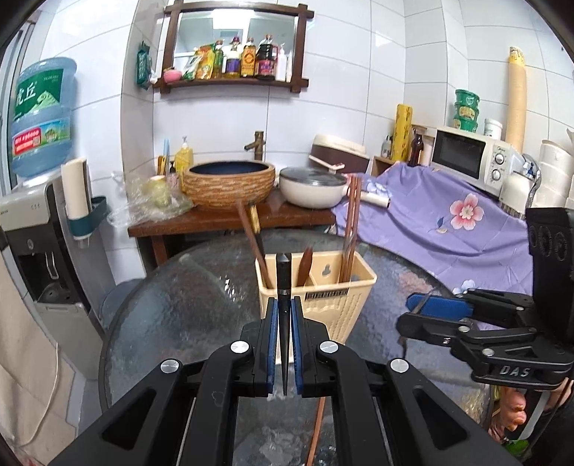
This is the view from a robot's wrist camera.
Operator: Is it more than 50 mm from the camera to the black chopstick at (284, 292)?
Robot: Yep
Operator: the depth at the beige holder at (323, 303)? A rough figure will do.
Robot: 256 mm
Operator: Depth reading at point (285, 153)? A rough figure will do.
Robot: 1180 mm
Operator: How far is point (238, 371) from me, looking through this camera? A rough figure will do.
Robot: 67 mm
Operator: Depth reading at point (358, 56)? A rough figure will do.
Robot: 994 mm
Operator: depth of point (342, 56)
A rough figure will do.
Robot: 983 mm
